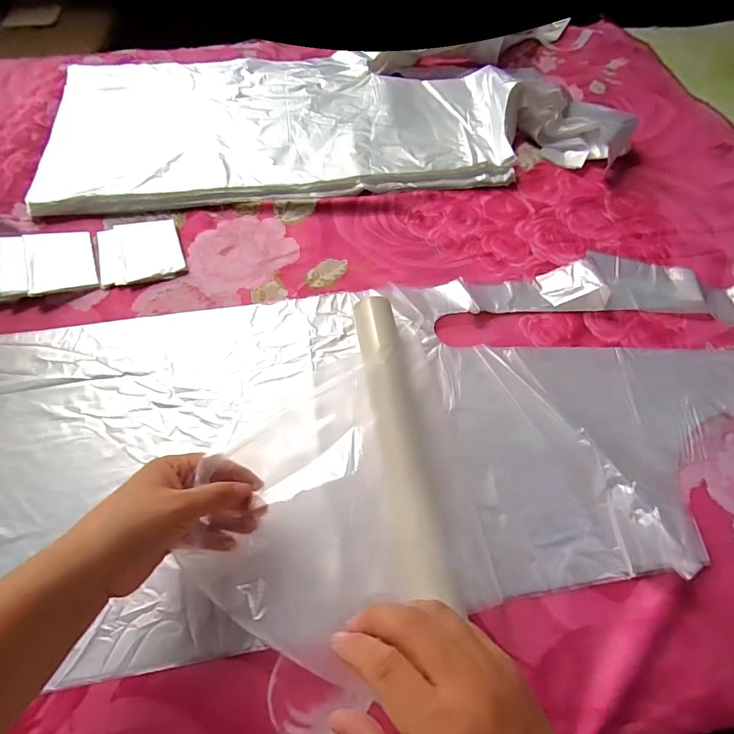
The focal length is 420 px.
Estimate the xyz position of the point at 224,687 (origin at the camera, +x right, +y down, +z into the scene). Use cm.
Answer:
(-10.1, 22.6, 29.8)

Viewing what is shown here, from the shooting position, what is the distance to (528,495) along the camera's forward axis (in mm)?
358

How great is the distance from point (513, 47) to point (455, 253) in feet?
1.450

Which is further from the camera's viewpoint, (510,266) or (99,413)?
(510,266)

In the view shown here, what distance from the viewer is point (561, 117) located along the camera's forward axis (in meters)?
0.563

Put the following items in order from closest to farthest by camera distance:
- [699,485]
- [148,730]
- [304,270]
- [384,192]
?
[148,730] < [699,485] < [304,270] < [384,192]

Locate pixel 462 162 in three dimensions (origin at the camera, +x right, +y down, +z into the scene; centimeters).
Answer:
(12.1, -25.9, 53.6)

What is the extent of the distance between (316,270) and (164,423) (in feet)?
0.731

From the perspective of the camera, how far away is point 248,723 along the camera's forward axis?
290mm

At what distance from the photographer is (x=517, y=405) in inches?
15.40

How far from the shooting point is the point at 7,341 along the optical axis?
1.370 ft

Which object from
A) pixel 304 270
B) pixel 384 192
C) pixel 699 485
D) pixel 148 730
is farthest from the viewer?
pixel 384 192

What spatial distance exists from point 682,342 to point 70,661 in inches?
23.26

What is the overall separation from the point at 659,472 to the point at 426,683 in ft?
0.962

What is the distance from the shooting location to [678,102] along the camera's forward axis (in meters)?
0.601

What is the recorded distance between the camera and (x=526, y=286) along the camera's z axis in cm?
46.2

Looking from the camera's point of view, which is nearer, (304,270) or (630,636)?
(630,636)

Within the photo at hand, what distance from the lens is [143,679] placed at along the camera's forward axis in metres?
0.295

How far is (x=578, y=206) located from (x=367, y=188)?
0.261m

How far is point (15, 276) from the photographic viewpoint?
43.1 centimetres

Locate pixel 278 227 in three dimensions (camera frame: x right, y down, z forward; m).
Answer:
(-0.106, -0.166, 0.502)

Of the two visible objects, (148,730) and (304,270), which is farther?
(304,270)

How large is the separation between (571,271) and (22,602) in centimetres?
50.9
